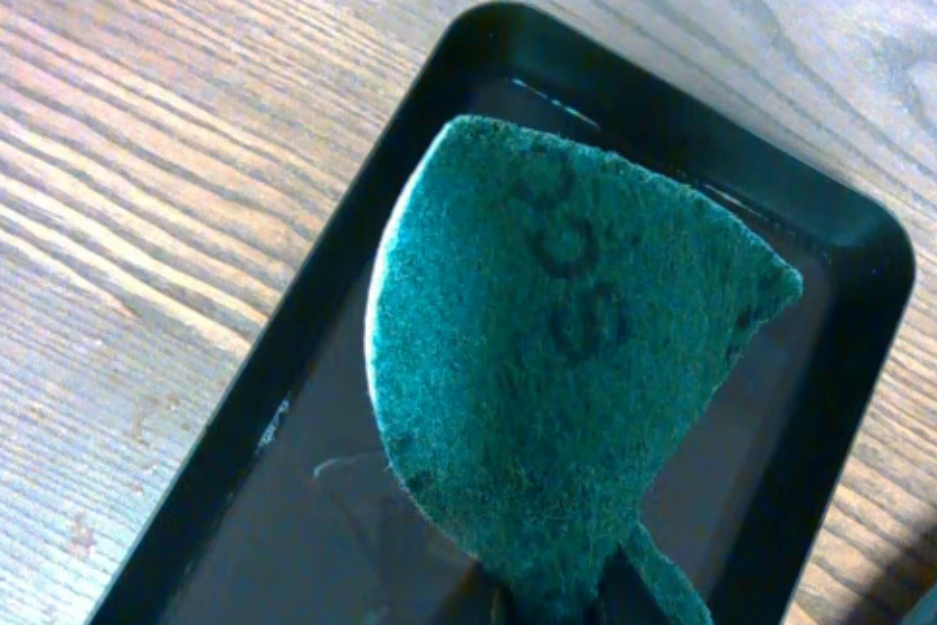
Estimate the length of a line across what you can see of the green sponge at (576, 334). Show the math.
Physical span ~ 5.9 cm
Edges: (523, 615), (611, 154)
Span in the image = sqrt((611 - 523)**2 + (615 - 154)**2) = 469 px
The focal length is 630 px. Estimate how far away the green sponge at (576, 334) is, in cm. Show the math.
Distance from the camera = focal length * physical span / span in the image = 630 * 5.9 / 469 = 7.9 cm
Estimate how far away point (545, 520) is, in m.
0.076
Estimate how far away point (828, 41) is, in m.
0.280
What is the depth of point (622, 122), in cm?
24.3
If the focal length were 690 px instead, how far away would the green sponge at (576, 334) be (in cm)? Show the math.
Distance from the camera = focal length * physical span / span in the image = 690 * 5.9 / 469 = 8.7 cm
